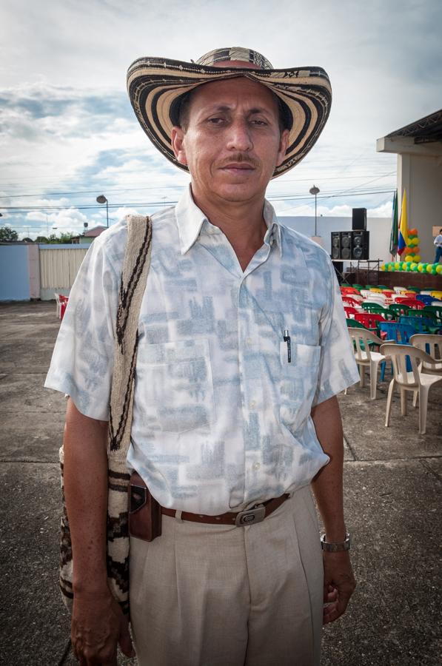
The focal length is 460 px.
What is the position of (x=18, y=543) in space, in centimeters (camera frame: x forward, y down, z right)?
(289, 132, -128)

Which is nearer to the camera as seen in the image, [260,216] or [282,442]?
[282,442]

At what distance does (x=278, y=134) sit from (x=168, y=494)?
1.08 metres

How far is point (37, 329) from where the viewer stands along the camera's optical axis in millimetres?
12266

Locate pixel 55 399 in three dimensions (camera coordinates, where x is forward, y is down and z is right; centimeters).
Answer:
(593, 86, -213)

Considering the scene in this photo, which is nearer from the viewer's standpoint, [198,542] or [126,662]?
[198,542]

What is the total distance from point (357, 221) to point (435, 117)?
575 centimetres

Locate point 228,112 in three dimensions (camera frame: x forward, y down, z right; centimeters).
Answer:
(130, -62, 2)

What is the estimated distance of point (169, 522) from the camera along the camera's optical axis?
1.20m

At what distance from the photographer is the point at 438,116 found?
15117 mm

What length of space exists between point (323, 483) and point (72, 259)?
74.3 ft

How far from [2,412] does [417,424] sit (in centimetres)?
474

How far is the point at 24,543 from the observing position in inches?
114

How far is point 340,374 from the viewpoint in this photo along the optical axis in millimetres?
1465

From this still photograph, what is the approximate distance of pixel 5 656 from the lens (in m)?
2.09

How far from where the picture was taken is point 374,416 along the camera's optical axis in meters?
5.24

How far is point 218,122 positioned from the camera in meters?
1.30

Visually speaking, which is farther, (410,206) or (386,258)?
(386,258)

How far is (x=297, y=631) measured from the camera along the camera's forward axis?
1271 millimetres

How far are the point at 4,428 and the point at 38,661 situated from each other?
3.28 m

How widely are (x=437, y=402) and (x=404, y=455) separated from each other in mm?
1912

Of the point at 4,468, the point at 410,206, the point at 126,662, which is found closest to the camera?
the point at 126,662

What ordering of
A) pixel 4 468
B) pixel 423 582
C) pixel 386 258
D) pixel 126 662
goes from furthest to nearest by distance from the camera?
pixel 386 258, pixel 4 468, pixel 423 582, pixel 126 662
